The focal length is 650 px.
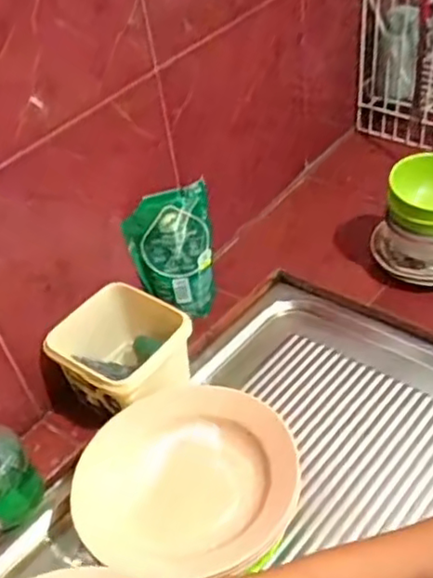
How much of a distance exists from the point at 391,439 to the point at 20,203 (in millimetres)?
473

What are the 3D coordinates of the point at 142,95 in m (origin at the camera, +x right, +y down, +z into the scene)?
(-0.077, -0.203, 0.720)

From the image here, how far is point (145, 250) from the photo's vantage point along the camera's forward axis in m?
0.79

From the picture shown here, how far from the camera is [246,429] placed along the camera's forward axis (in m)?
0.67

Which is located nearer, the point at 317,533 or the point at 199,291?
the point at 317,533

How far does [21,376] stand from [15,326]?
0.192 ft

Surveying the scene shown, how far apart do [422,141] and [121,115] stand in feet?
1.93

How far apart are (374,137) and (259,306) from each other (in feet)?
1.38

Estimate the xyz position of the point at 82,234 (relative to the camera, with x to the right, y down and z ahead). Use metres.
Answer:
(-0.145, -0.057, 0.725)

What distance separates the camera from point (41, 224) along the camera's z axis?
67.9cm

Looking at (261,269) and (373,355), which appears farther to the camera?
(261,269)

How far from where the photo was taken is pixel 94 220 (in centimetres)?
73.3

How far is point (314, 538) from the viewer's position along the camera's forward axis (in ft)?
2.17

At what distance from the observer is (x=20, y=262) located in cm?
67.0

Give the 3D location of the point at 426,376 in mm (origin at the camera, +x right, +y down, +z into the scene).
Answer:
(252, 105, 762)

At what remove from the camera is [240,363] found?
846 millimetres

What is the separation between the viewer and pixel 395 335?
0.81m

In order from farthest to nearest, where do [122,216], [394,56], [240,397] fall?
[394,56], [122,216], [240,397]

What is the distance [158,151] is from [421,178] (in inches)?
13.07

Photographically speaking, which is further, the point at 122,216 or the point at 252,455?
the point at 122,216

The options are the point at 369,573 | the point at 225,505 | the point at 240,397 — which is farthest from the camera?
the point at 240,397

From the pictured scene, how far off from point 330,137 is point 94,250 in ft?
1.95

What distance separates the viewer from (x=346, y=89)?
1086 mm
